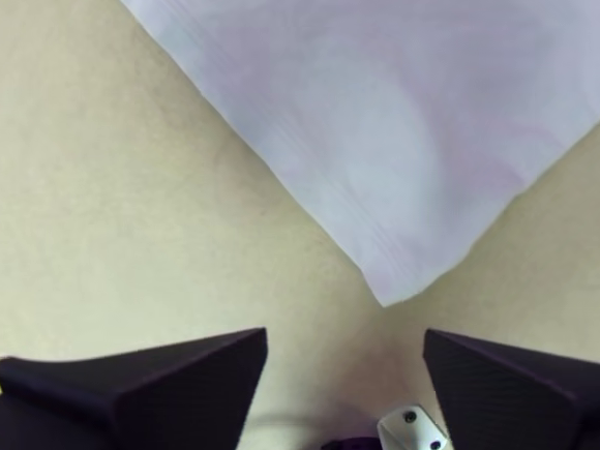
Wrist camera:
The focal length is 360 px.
**Question:** Work out how far the surface at 447,208 is from the camera's viewpoint. Report lengths in centimeters. Use a full sentence.
**Answer:** The surface at 447,208 appears at a camera distance of 15.4 cm.

**Question:** What's the z-distance of the surface at 427,178 from the camera? Report lengths in centimeters. Use a full sentence.
**Answer:** The distance from the camera to the surface at 427,178 is 15.0 cm.

**Question:** distance from camera to the surface at 46,305? Report lengths in centimeters. Use a full sentence.
**Answer:** The surface at 46,305 lies at roughly 16.5 cm from the camera.

**Question:** Could you work out the distance between the surface at 427,178 and the surface at 367,29? Report lengths in centimeters. Use a full sentence.
**Answer:** The estimated distance from the surface at 367,29 to the surface at 427,178 is 7.1 cm.

